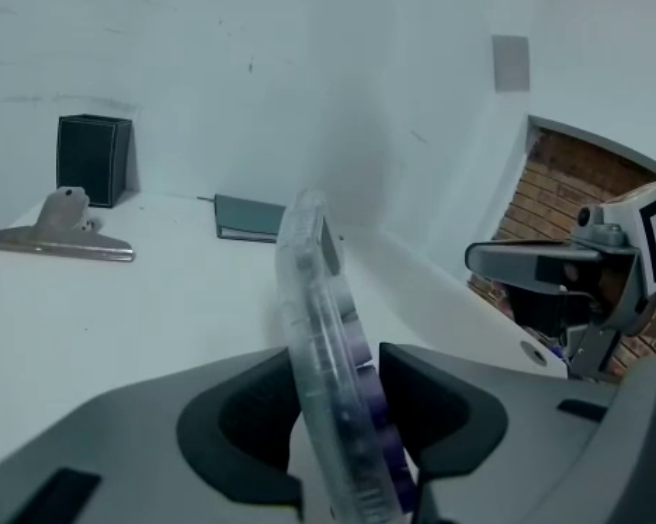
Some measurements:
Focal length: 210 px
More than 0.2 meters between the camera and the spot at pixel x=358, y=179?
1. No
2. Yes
2

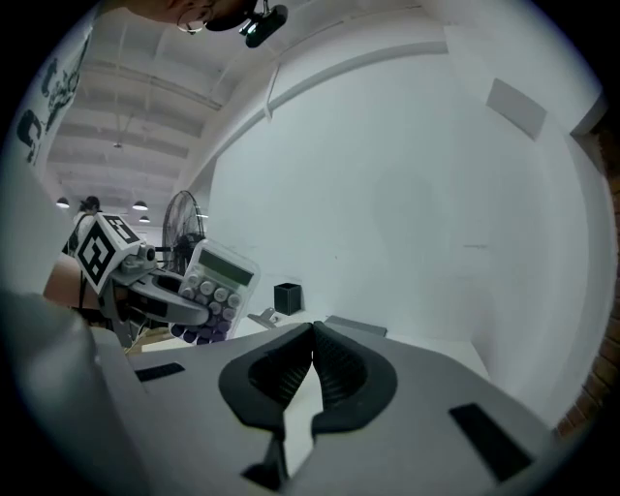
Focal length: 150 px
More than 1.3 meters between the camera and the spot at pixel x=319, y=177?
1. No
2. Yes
1

